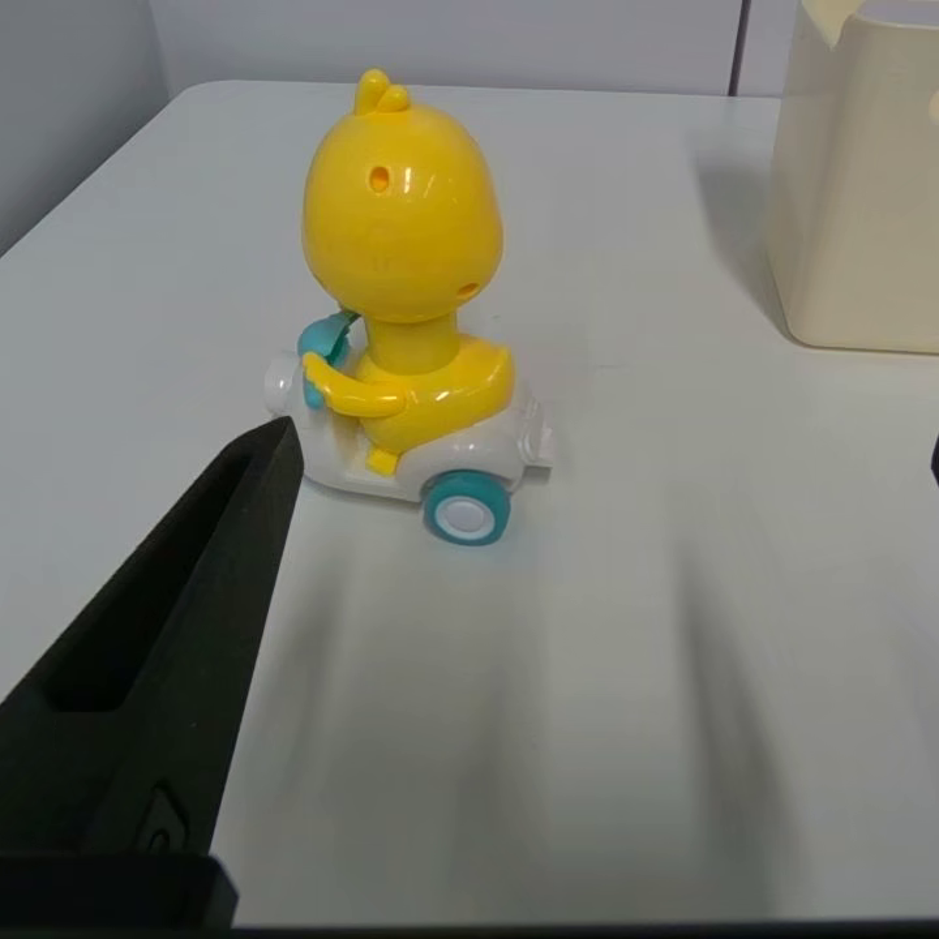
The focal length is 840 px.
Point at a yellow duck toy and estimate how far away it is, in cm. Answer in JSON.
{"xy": [399, 193], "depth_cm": 19.9}
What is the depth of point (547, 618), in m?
0.235
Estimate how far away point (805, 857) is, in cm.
18.7
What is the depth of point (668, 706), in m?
0.216
